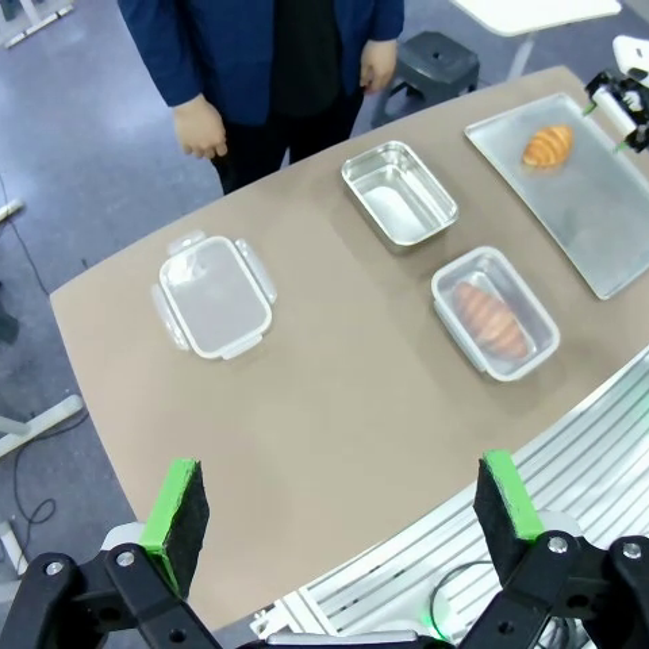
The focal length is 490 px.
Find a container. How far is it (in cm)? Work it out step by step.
Location: (406, 206)
Edges: (374, 149), (427, 238)
Span in pixels = √((427 − 374)² + (238 − 149)²) = 104 px
Physical span ≈ 17.7 cm
Depth = focal length × physical span ÷ span in pixels = 490 × 17.7 ÷ 104 = 83.4 cm
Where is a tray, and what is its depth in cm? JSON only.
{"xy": [595, 203], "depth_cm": 82.8}
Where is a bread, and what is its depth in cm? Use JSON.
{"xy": [548, 149], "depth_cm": 81.9}
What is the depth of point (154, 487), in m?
0.64
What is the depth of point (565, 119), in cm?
89.8
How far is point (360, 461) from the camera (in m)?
0.67
